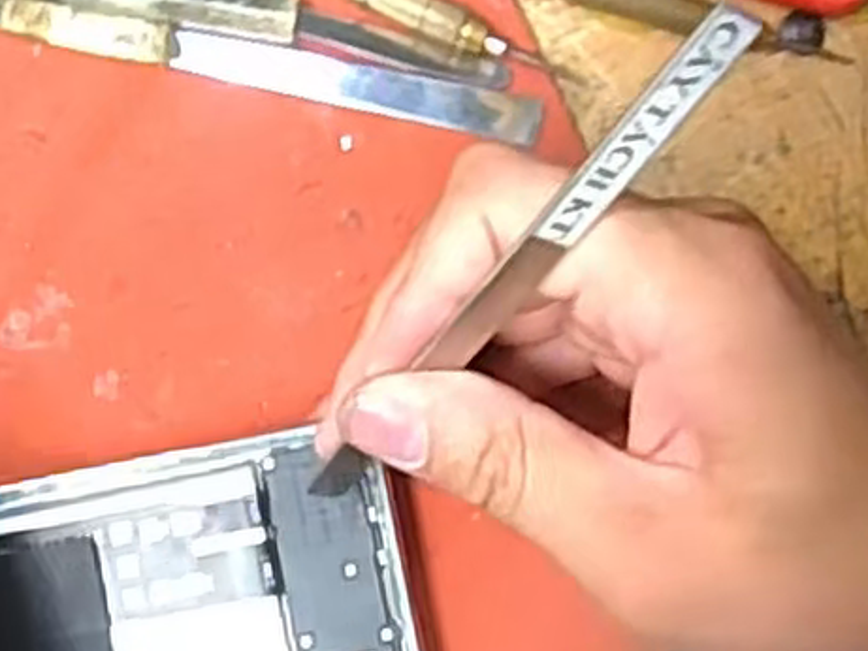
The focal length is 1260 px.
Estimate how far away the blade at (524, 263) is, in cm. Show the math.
Endpoints: (748, 12), (324, 496)
Physical span ≈ 11.4 cm
Apparent span = sqrt((748 - 324)^2 + (496 - 12)^2) = 643 px
Depth = focal length * physical span / apparent span = 1260 * 11.4 / 643 = 22.3 cm
